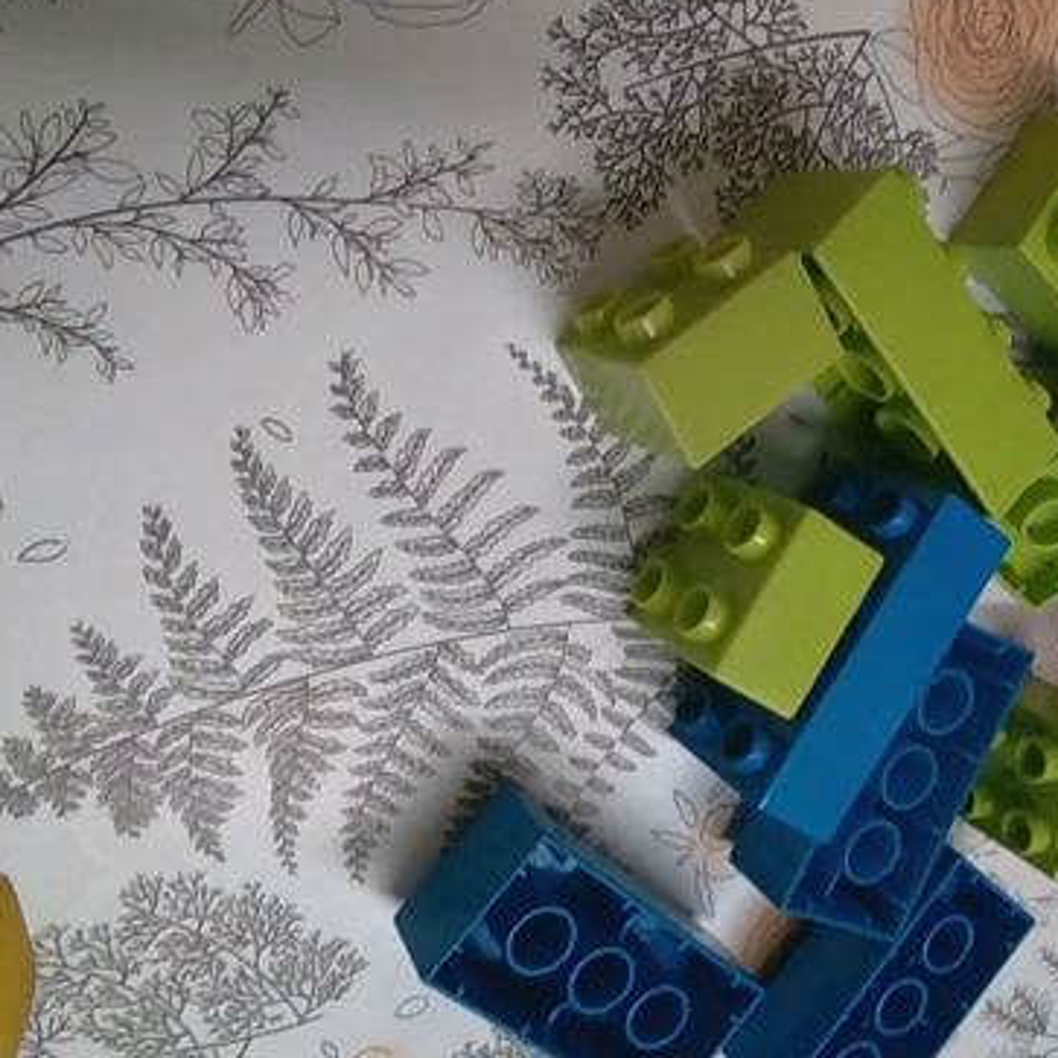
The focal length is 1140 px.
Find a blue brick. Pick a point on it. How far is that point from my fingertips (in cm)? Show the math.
Where the fingertips would meet: pixel (565, 915), depth: about 9.4 cm
Blue brick: pixel (523, 928), depth: about 19.7 cm
Forward = object depth - fingertip depth = 19.7 - 9.4 = 10.3 cm
Right of the fingertips: about -0.5 cm
Down from the fingertips: about 4.0 cm
Total distance = sqrt(forward^2 + right^2 + down^2) = sqrt(10.3^2 + (-0.5)^2 + 4.0^2) = 11.1 cm
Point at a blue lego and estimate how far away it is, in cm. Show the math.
Pixel: (861, 1009)
Edge pixels: (807, 938), (944, 1042)
Apparent size = sqrt((944 - 807)^2 + (1042 - 938)^2) = 172 px
Physical size: about 3.7 cm
Depth = focal length * physical size / apparent size = 1140 * 3.7 / 172 = 24.5 cm
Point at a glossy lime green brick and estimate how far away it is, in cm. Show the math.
Pixel: (756, 584)
Edge pixels: (702, 668), (798, 501)
Apparent size = sqrt((798 - 702)^2 + (668 - 501)^2) = 193 px
Physical size: about 3.1 cm
Depth = focal length * physical size / apparent size = 1140 * 3.1 / 193 = 18.3 cm
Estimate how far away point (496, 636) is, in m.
0.201
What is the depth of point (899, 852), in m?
0.226
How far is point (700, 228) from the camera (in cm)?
19.9
